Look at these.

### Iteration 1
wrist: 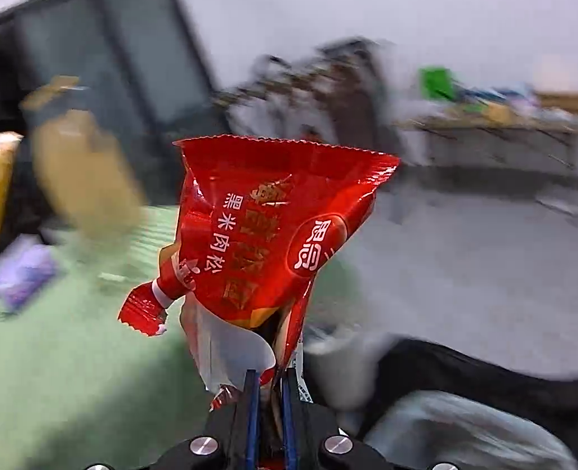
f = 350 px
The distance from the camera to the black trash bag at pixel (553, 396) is 11.9 inches.
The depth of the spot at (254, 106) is 108.6 inches.
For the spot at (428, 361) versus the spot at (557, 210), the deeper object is the spot at (557, 210).

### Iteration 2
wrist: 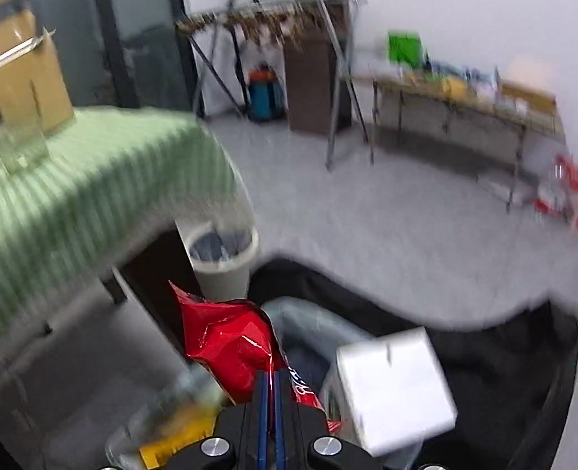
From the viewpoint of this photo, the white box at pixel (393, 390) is 8.1 inches away.
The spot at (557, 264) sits 46.2 inches from the camera.
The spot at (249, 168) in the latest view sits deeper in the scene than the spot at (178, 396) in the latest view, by 66.1 inches.
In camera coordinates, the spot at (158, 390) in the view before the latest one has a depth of 9.1 inches.

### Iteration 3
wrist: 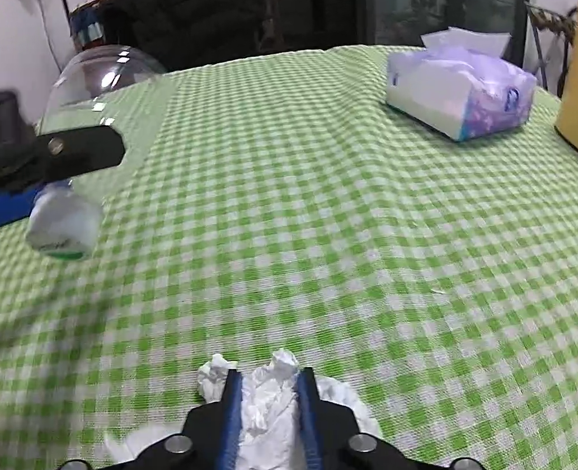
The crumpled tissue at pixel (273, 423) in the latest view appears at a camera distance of 3.8 inches.
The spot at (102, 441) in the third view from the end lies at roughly 7.6 inches from the camera.
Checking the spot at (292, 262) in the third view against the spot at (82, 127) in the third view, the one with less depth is the spot at (82, 127) in the third view.
